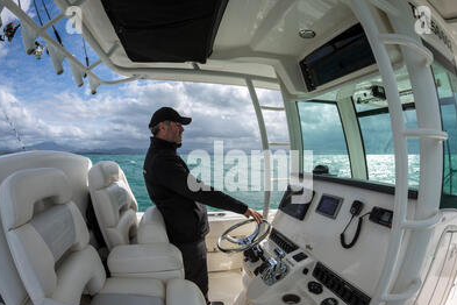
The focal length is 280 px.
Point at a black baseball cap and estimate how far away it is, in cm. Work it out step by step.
Location: (168, 116)
Opposite edges: (152, 116), (191, 118)
Span in pixels = sqrt((191 - 152)^2 + (118 - 116)^2) = 39 px
True span: about 25.6 cm
Depth = focal length * true span / span in pixels = 280 * 25.6 / 39 = 183.8 cm
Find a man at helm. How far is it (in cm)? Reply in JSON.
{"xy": [185, 198], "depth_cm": 185.7}
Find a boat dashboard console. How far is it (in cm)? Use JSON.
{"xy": [315, 267], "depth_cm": 169.8}
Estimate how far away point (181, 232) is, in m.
1.879
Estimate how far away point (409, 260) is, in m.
1.229
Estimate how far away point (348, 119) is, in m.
2.564
